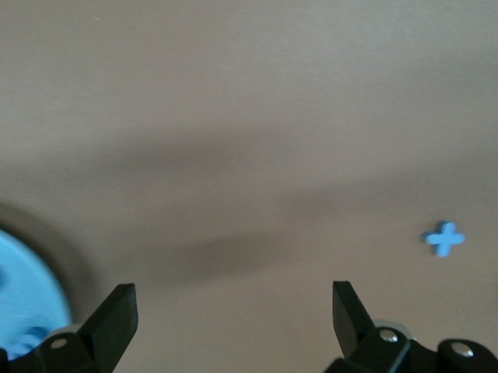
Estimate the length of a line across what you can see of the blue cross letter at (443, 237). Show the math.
True size: about 2.5 cm
Edges: (432, 247), (456, 227)
Size in pixels = sqrt((456 - 432)^2 + (247 - 227)^2) = 31 px
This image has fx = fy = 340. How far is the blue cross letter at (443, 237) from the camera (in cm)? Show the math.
Distance from the camera = focal length * true size / size in pixels = 340 * 2.5 / 31 = 27.4 cm
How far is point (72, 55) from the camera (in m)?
0.244
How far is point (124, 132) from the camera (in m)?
0.256
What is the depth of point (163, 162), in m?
0.261
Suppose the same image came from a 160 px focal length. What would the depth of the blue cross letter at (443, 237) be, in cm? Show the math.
Distance from the camera = focal length * true size / size in pixels = 160 * 2.5 / 31 = 12.9 cm
